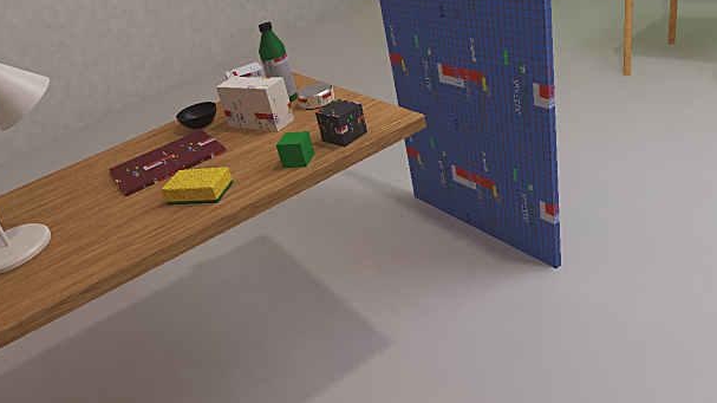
**Question:** I want to know how far the bowl seen at (195, 112) is from the camera.
**Answer:** 1.41 metres

**Question:** which one is more distant the sponge seen at (197, 186) or the book seen at (165, 162)
**Answer:** The book

**Question:** closer one? the bottle seen at (275, 58) / the point at (217, 200)
**Answer:** The point at (217, 200)

**Question:** Check: the point at (273, 56) nearer than 1 metre to camera?
**Answer:** No

**Question:** How far away from the viewer does the point at (711, 207) sit?
**Answer:** 1.73 metres

**Question:** What's the range from the camera to the point at (241, 238)?
**Answer:** 2.06 metres

